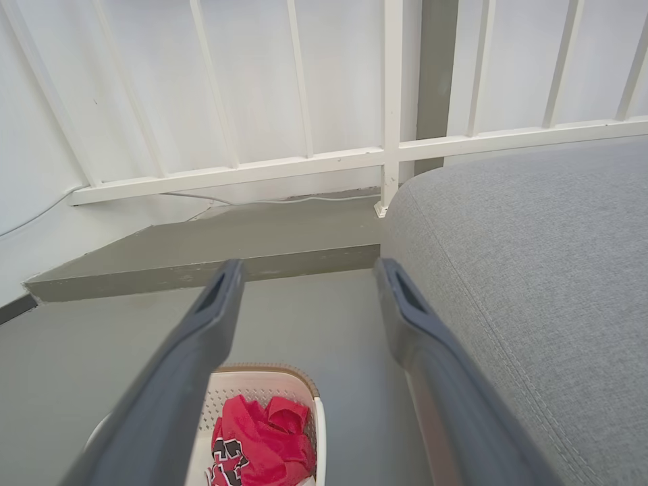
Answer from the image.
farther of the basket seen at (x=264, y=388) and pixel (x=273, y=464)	The basket seen at (x=264, y=388)
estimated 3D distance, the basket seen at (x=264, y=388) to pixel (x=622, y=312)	0.406 m
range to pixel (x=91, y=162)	0.811 m
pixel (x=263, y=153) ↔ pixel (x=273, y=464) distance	0.858 m
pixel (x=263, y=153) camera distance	1.036 m
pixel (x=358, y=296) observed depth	0.765 m
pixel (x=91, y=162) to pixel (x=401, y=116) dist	0.889 m
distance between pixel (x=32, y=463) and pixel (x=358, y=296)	0.682 m
